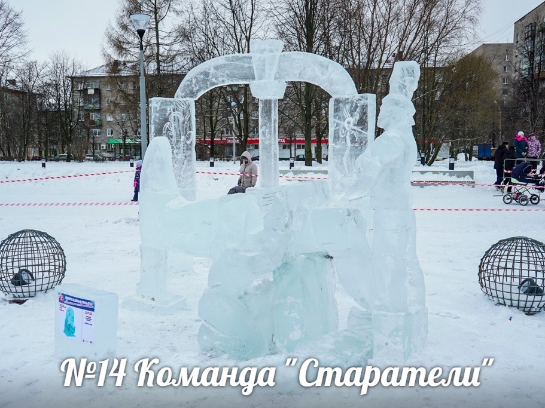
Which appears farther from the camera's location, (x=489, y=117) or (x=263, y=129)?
(x=489, y=117)

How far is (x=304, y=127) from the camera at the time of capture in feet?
82.5

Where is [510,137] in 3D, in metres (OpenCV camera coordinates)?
(18.72, -5.27, 39.05)

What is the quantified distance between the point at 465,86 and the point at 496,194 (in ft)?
43.8

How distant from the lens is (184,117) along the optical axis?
23.1ft

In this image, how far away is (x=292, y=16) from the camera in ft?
69.7

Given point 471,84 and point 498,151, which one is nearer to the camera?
point 498,151

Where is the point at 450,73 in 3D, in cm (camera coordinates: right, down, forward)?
(917, -673, 2567)

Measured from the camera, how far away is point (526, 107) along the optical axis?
3248cm

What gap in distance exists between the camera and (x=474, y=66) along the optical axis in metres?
29.0

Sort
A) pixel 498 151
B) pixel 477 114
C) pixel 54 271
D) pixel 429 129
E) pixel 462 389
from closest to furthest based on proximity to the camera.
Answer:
pixel 462 389
pixel 54 271
pixel 498 151
pixel 429 129
pixel 477 114

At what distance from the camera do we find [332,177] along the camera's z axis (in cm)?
604

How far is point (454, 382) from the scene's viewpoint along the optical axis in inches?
150

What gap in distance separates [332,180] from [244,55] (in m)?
1.84

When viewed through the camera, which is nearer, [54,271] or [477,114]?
[54,271]

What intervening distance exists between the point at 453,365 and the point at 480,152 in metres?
41.8

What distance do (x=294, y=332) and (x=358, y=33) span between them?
726 inches

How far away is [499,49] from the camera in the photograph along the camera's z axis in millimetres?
57158

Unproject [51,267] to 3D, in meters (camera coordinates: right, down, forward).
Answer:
(-3.28, 0.94, 7.44)

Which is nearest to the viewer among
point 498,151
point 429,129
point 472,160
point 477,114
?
point 498,151

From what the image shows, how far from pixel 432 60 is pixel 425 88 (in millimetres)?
1538

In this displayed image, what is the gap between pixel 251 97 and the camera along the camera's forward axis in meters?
33.9

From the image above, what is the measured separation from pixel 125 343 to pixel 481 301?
3847mm
